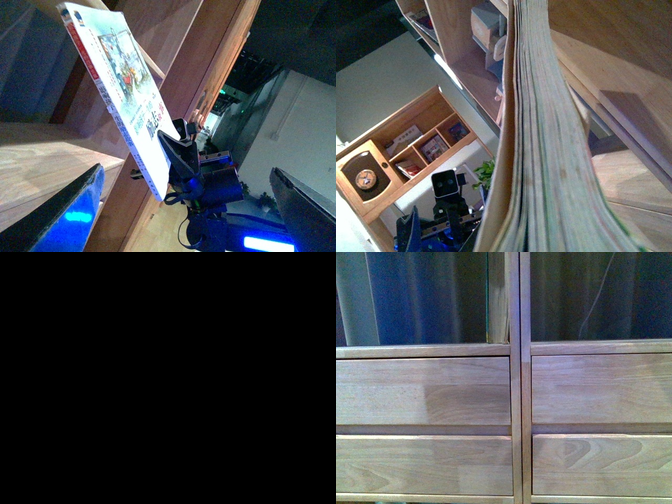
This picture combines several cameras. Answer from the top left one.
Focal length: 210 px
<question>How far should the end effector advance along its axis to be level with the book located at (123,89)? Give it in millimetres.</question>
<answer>127 mm</answer>
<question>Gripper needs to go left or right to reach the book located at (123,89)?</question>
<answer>left</answer>
